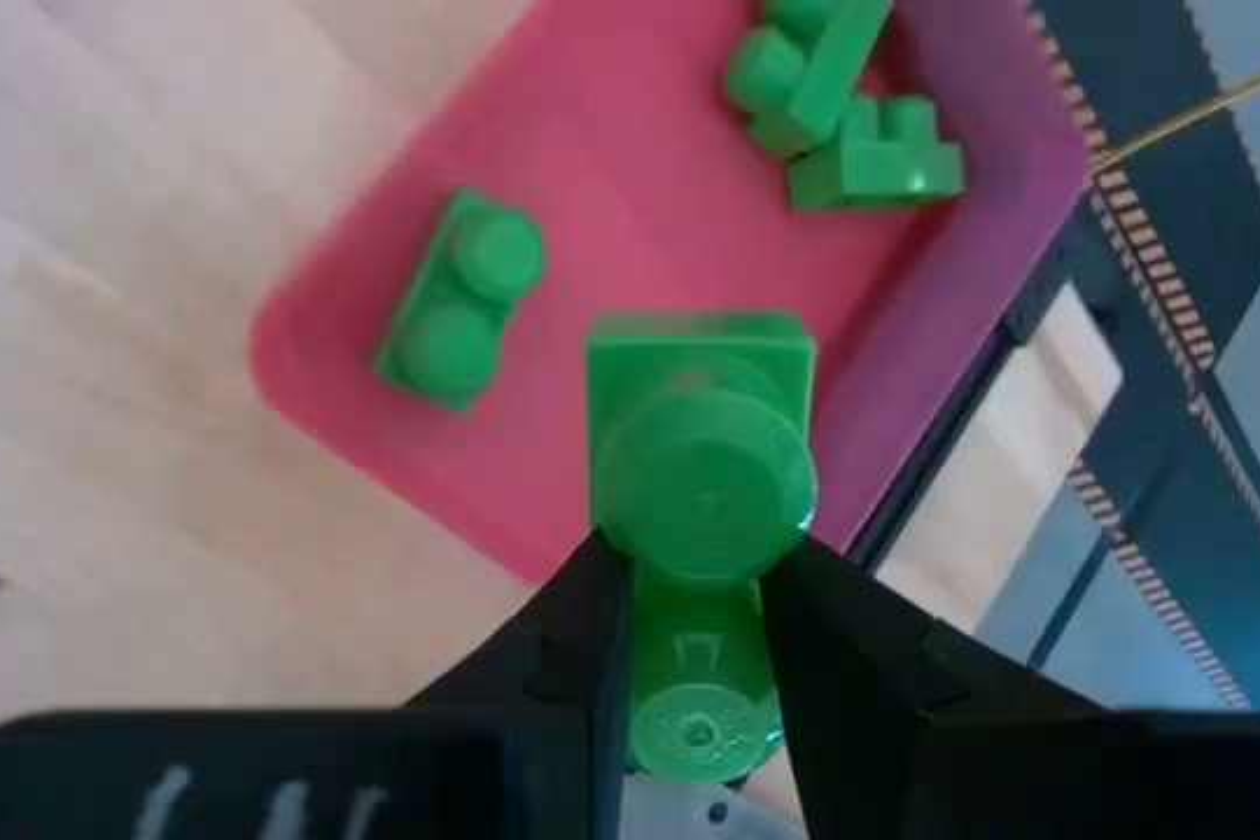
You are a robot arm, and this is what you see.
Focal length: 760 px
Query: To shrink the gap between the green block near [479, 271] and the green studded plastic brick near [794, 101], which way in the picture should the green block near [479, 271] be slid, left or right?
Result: Right.
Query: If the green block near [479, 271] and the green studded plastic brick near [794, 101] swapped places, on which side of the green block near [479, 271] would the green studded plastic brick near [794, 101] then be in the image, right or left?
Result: Left.
